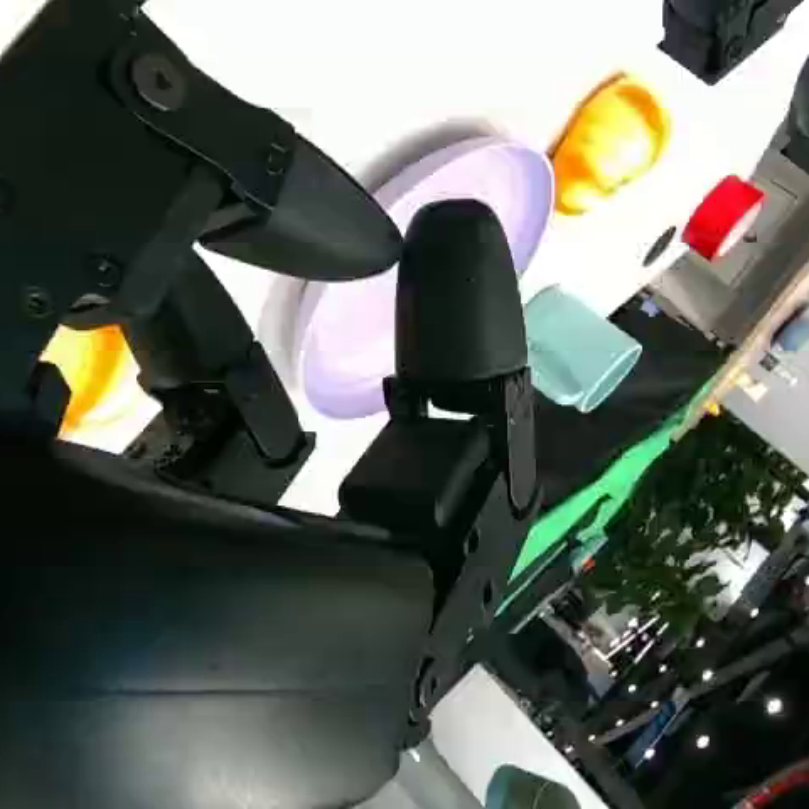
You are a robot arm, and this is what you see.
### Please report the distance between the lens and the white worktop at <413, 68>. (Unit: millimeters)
278 mm

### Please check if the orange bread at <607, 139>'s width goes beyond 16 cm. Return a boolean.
false

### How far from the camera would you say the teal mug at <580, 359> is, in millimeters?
563 mm

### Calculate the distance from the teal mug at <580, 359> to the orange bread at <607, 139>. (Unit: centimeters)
20.2 cm

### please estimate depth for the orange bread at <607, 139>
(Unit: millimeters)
404 mm

